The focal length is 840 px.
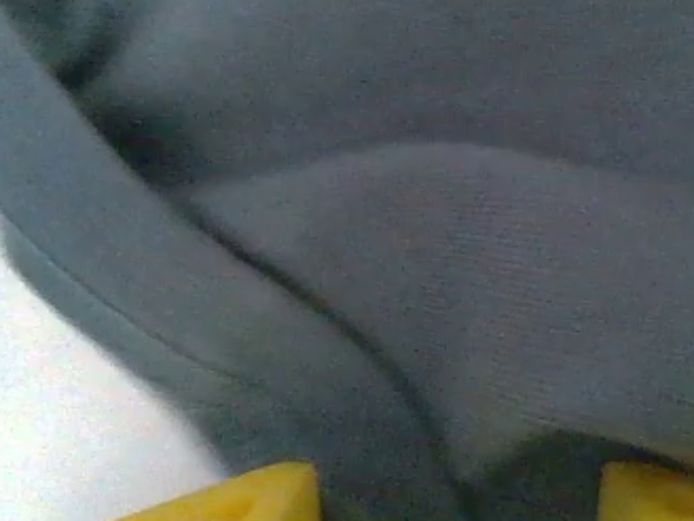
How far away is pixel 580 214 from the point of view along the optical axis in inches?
3.46

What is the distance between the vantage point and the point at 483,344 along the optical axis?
0.297 ft

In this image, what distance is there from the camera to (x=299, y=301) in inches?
3.80

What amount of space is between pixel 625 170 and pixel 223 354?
0.162ft

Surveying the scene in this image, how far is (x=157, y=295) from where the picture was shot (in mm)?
97

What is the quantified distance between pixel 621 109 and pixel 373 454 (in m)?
0.048

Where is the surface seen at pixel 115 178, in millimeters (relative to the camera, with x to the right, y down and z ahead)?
(-26, -9, 96)

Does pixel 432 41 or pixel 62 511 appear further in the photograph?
pixel 62 511

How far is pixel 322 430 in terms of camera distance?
9.7 cm

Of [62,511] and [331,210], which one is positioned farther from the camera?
[62,511]

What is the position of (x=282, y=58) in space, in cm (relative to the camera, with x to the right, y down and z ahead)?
(-0.7, -2.3, 9.6)

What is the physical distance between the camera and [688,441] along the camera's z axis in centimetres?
8.4

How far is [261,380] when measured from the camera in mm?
97

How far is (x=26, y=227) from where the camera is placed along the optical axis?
3.93 inches

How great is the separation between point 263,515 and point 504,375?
0.029m

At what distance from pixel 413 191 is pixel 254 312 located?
22 millimetres

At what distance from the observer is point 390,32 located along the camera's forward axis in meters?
0.093

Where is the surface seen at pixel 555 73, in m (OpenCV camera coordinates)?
(0.023, -0.021, 0.090)

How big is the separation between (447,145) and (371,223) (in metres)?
0.012
